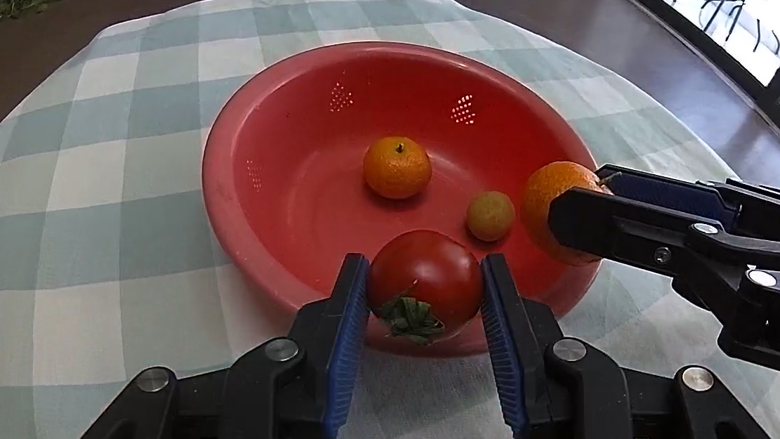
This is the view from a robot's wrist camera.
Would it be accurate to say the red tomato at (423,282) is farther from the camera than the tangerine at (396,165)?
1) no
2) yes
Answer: 1
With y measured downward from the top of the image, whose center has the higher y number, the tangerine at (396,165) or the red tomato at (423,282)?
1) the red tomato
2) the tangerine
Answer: 1
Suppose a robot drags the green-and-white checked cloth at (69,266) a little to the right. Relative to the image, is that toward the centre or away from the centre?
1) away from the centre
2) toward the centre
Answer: 2
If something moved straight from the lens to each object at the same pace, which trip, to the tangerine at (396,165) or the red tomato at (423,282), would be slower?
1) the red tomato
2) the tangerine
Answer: 2
